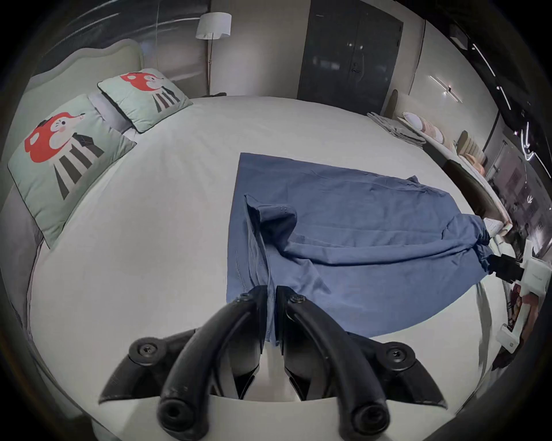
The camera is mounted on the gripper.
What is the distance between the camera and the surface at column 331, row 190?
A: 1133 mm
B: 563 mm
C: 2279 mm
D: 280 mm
D

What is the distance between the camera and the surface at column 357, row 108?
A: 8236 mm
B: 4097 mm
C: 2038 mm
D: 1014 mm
C

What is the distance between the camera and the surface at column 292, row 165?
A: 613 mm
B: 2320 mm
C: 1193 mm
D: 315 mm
D

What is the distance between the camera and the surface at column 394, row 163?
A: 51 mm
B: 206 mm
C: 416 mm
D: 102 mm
C

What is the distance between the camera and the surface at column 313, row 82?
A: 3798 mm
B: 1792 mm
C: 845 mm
B

